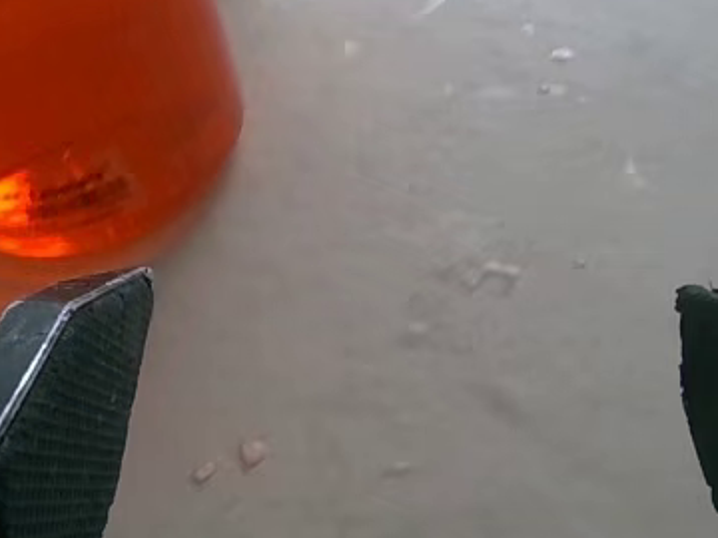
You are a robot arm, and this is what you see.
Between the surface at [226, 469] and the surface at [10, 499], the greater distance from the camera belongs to the surface at [226, 469].
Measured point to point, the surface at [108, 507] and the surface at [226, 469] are 7.4 centimeters apart.
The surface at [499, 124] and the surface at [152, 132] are 9.0 centimeters apart.
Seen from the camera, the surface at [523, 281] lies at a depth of 17.6 centimeters.
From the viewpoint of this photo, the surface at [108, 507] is 8.4 centimeters away.
